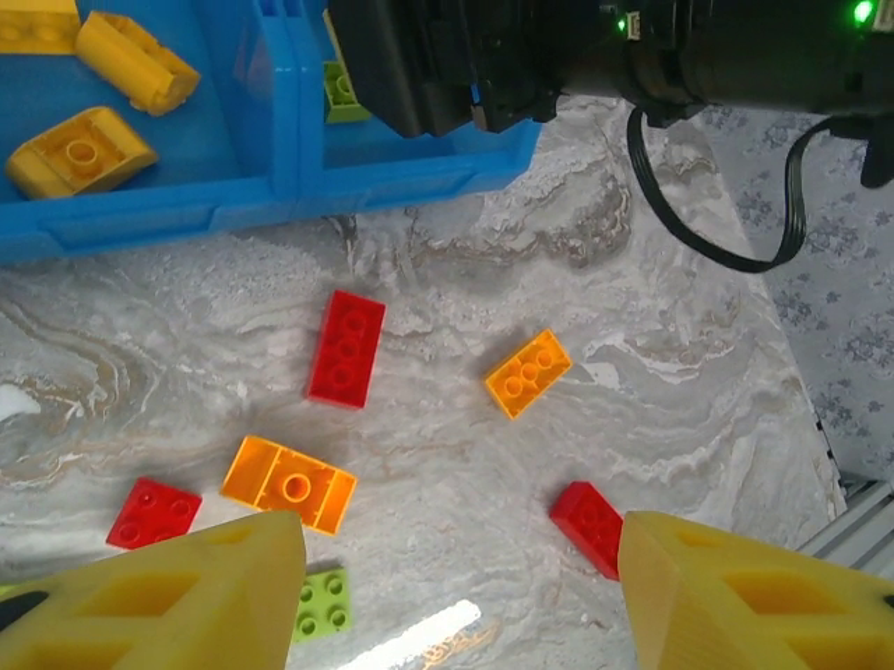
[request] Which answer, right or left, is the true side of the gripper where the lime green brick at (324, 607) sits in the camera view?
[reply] Left.
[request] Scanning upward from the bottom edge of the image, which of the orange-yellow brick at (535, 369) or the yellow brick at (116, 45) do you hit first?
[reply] The orange-yellow brick.
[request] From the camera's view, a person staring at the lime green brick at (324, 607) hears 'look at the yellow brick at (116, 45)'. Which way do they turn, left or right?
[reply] Left.
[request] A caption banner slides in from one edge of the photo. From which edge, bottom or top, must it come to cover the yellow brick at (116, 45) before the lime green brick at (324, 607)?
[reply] Top.
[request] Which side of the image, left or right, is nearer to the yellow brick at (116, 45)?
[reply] Left.
